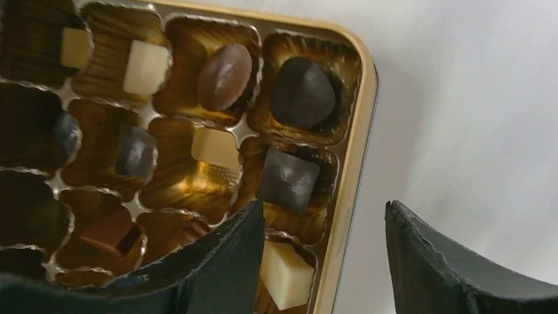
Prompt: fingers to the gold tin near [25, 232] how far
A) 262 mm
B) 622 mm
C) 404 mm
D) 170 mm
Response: D

